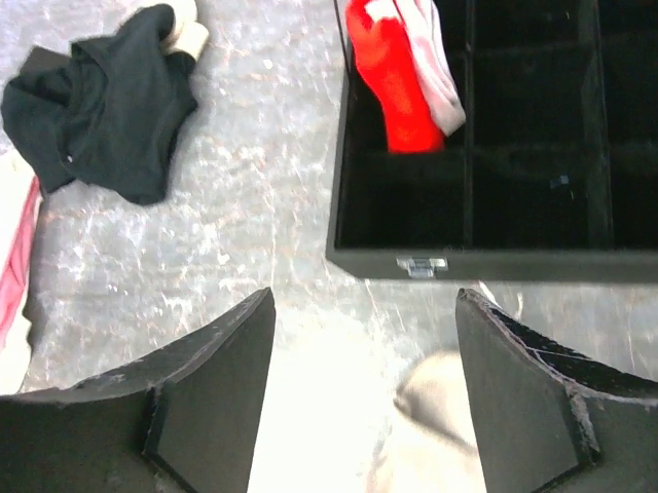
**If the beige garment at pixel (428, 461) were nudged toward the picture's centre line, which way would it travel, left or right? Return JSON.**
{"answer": "left"}

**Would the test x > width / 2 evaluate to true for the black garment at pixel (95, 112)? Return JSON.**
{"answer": "no"}

